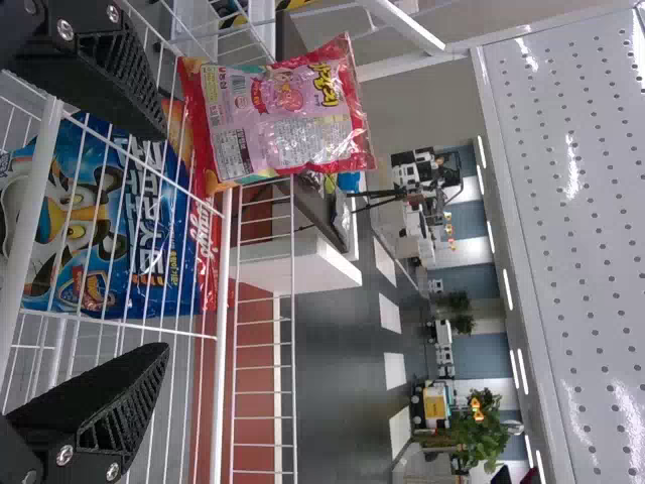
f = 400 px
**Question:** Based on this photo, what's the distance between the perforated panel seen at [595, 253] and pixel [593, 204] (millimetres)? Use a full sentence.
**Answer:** A string stretched from the perforated panel seen at [595, 253] to pixel [593, 204] would measure 51 mm.

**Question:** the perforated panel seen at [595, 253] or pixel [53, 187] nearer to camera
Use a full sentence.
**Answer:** In this photo, of the perforated panel seen at [595, 253] and pixel [53, 187], the one closer to the camera is the perforated panel seen at [595, 253].

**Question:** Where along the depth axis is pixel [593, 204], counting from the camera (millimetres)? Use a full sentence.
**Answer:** From where the picture was taken, pixel [593, 204] is about 395 mm away.

